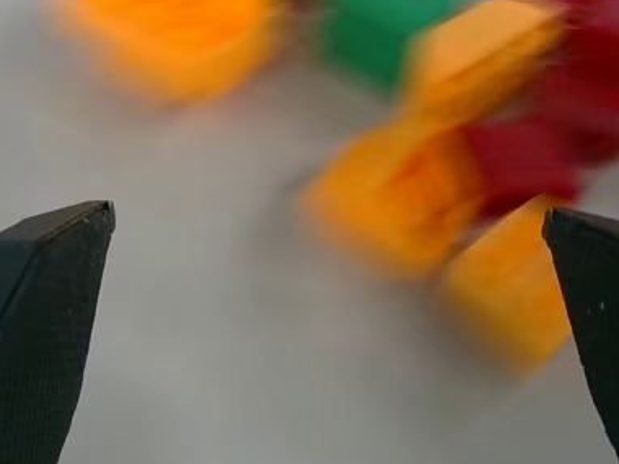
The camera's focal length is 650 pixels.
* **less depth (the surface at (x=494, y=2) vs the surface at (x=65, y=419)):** The surface at (x=65, y=419).
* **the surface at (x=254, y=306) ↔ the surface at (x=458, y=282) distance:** 0.05 meters.
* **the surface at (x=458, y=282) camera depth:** 0.16 meters.
